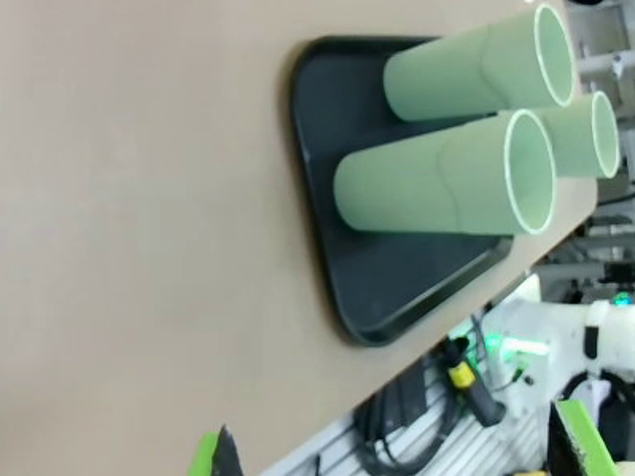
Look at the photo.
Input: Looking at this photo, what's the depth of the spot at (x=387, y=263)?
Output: The depth is 51.5 centimeters.
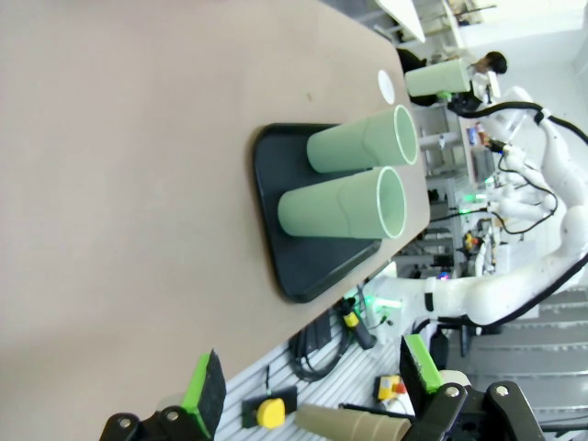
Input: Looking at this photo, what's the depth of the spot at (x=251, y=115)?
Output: The depth is 43.9 centimeters.
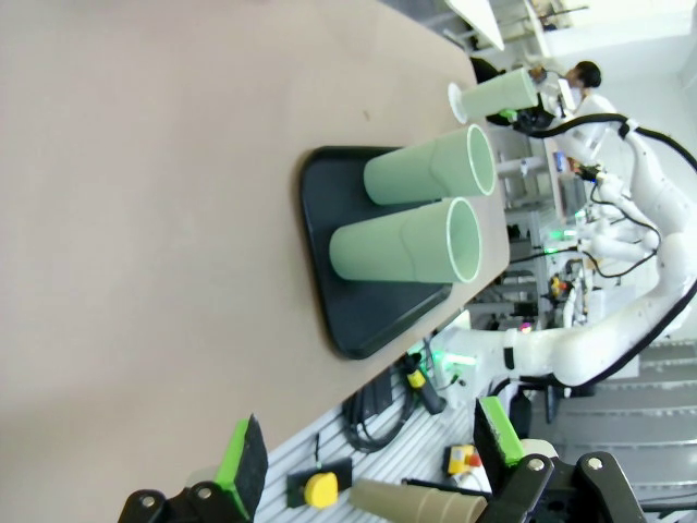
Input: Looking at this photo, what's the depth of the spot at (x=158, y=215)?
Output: The depth is 30.7 centimeters.
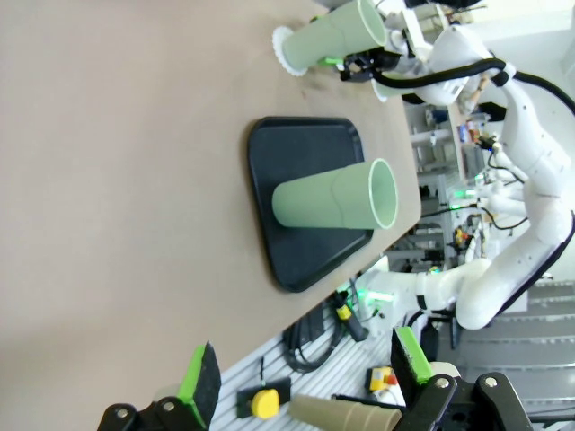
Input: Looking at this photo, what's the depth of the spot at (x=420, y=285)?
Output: The depth is 87.4 centimeters.
